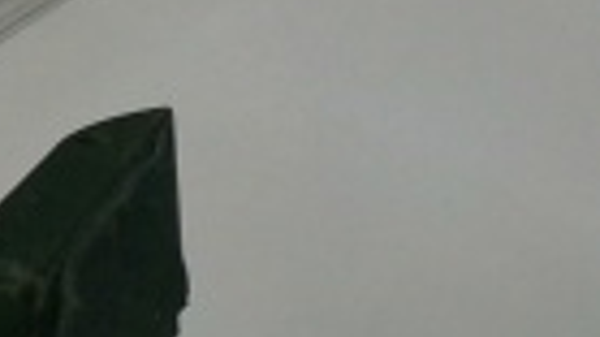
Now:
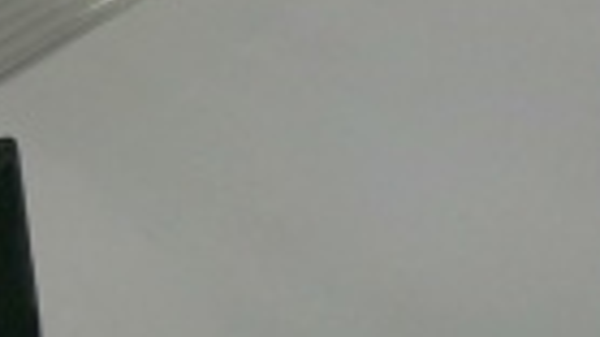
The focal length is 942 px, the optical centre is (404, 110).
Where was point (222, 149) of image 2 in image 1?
[183, 137]
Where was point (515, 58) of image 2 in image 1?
[503, 24]
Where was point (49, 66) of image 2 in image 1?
out of view
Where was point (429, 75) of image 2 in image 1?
[409, 47]
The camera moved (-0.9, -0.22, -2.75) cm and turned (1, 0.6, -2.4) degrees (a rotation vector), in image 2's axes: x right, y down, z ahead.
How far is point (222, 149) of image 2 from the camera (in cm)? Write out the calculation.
In image 1: (183, 137)
Lens distortion: small
Corrected for the turn = (183, 137) rotated by (-1, -0.6, 2.4) degrees = (171, 144)
Parallax in x = 171 - 222 = -51 px
Pixels from centre = 171 - 404 = -233 px
Depth = (focal length * move right - pixels from centre * move ahead) / parallax = (942 * (-0.9) - (-233) * (-2.75)) / (-51) = (-847.8 - 640.75) / (-51) = -1488.55 / (-51) = 29.2 cm
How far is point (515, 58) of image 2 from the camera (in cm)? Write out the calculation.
In image 1: (503, 24)
Lens distortion: small
Corrected for the turn = (503, 24) rotated by (-1, -0.6, 2.4) degrees = (496, 45)
Parallax in x = 496 - 515 = -19 px
Pixels from centre = 496 - 404 = 92 px
Depth = (focal length * move right - pixels from centre * move ahead) / parallax = (942 * (-0.9) - 92 * (-2.75)) / (-19) = (-847.8 - (-253)) / (-19) = -594.8 / (-19) = 31.3 cm
